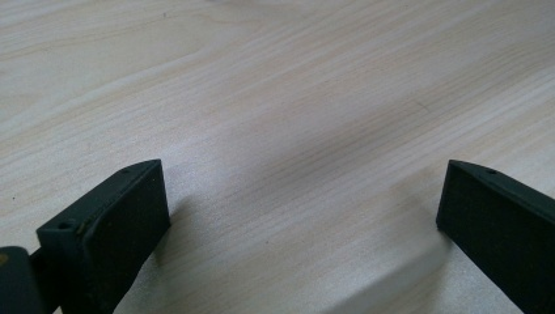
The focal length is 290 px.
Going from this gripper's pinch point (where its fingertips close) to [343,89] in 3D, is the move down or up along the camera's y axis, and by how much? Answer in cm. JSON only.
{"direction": "up", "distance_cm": 3.7}

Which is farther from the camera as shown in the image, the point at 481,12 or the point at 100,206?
the point at 481,12

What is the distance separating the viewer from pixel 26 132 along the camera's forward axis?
0.114m

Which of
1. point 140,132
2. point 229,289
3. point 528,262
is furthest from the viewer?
point 140,132

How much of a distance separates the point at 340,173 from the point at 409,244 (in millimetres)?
33

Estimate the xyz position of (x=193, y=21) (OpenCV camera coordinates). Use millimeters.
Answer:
(-43, -69, 143)

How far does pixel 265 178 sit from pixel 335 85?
0.174ft

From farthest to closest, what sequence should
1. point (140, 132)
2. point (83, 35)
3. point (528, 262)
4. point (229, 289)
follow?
point (83, 35) → point (140, 132) → point (229, 289) → point (528, 262)

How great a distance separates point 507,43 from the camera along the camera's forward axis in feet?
0.447

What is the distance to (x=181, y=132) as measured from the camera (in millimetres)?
115

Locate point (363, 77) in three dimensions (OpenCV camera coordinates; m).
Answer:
(0.038, -0.036, 0.127)

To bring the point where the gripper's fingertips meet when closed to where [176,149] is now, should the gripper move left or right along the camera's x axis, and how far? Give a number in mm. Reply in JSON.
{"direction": "left", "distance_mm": 49}

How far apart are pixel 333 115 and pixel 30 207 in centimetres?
11.8

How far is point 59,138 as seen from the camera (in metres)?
0.114

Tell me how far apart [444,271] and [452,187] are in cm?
3.1

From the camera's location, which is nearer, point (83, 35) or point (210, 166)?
point (210, 166)

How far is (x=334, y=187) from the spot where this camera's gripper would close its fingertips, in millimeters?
15

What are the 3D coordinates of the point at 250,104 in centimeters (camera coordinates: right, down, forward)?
(-1.1, -2.3, 12.1)

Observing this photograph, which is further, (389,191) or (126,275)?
(389,191)

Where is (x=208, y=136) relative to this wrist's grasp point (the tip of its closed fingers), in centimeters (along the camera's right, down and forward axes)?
(-3.7, -1.6, 0.0)

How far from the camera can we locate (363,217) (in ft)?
0.327

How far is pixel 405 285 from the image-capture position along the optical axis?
90mm

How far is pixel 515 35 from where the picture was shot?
138 mm

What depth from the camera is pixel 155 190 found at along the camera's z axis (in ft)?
0.263

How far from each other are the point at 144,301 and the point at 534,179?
14.4 cm

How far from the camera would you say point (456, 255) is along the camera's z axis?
0.308ft

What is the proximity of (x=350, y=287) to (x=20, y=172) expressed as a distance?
5.00 inches
